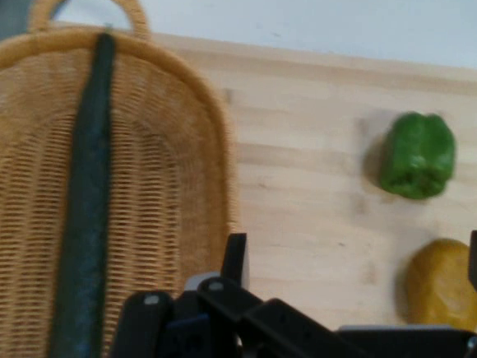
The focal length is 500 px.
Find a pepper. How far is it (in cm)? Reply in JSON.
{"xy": [418, 154], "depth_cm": 47.7}
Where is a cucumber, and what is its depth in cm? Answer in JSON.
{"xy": [86, 202], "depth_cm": 40.5}
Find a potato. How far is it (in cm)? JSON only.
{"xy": [441, 285], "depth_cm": 42.8}
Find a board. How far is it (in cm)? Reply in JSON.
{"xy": [312, 202], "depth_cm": 50.7}
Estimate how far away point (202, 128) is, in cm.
47.1
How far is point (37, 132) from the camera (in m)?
0.475
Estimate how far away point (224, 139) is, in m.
0.435
